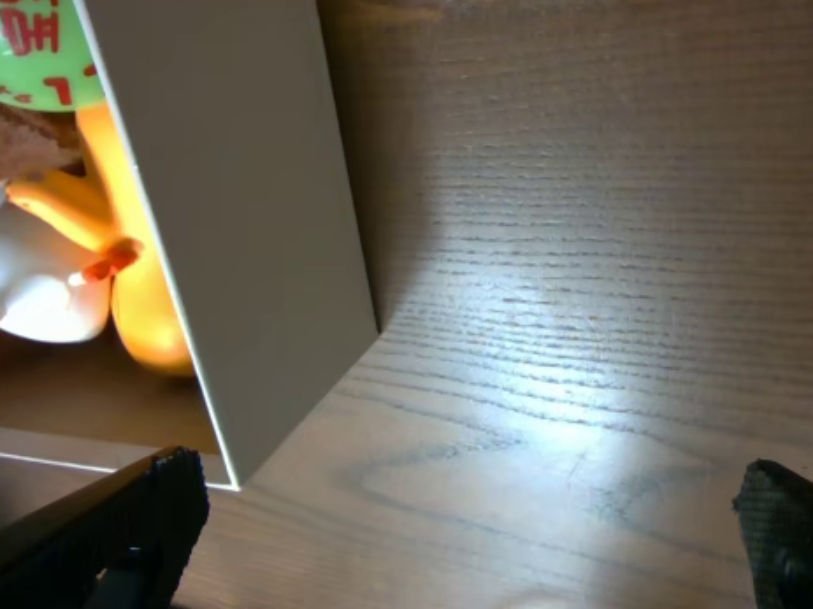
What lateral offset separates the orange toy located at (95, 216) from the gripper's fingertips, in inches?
Roughly 5.1 inches left for the orange toy located at (95, 216).
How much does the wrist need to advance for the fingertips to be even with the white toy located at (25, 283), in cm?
The white toy located at (25, 283) is 10.6 centimetres ahead.
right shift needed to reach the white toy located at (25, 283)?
No
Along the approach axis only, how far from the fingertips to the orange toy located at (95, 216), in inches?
Something like 4.5 inches.
